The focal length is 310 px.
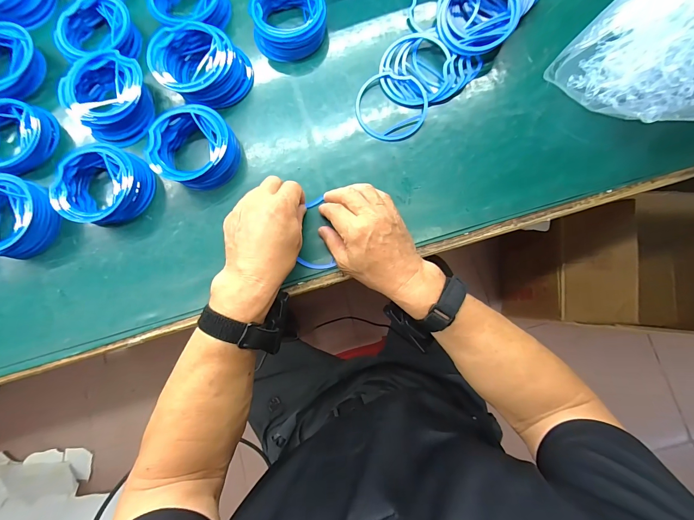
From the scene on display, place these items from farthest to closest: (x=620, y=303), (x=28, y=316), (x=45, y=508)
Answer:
(x=45, y=508)
(x=620, y=303)
(x=28, y=316)

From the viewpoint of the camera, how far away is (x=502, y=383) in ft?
1.053

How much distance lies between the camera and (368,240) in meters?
0.325

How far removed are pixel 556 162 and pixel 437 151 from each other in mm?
149

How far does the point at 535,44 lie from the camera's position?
0.421 metres

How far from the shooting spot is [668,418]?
1067 mm

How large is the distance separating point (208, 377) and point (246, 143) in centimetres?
29.5

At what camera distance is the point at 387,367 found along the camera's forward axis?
1.664 feet

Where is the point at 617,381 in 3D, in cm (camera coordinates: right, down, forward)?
(102.2, 45.8, 116.9)

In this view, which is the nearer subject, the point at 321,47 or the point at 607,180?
the point at 607,180

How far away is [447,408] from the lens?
0.422 meters

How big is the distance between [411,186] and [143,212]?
350 millimetres

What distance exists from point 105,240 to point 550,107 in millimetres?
602

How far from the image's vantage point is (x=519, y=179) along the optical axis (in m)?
0.392

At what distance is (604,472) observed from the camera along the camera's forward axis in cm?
23.2

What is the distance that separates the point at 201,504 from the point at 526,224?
444 millimetres

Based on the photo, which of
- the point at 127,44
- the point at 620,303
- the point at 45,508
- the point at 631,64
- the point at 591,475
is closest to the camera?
the point at 591,475

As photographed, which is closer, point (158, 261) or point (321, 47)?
point (158, 261)

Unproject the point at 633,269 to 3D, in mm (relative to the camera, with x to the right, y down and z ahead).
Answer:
(621, 21, 670)

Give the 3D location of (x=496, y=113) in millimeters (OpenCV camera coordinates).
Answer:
(196, -192, 406)

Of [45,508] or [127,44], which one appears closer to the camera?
[127,44]

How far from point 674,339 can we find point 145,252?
1.937 m

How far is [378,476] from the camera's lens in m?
0.243
